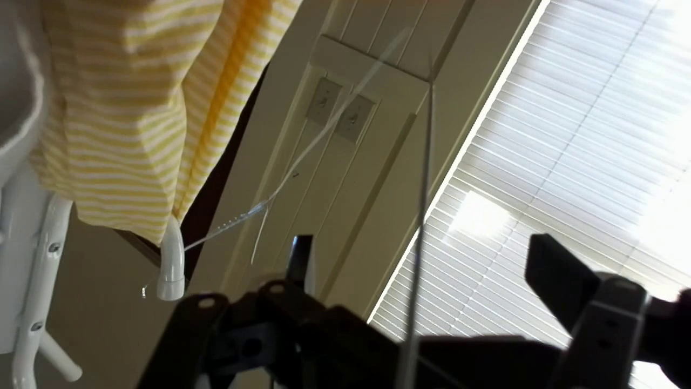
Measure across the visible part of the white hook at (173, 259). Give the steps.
Actual span ≈ 6.0 cm
Edges: (169, 301), (177, 221)
Span in pixels = sqrt((177 - 169)^2 + (301 - 221)^2) = 80 px
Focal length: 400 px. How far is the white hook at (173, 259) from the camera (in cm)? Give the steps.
Distance from the camera = focal length * actual span / span in pixels = 400 * 6.0 / 80 = 30.0 cm
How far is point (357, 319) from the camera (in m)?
0.093
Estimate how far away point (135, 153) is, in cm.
22.1
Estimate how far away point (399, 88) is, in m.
0.920
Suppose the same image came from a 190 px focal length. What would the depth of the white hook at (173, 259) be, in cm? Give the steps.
Distance from the camera = focal length * actual span / span in pixels = 190 * 6.0 / 80 = 14.2 cm
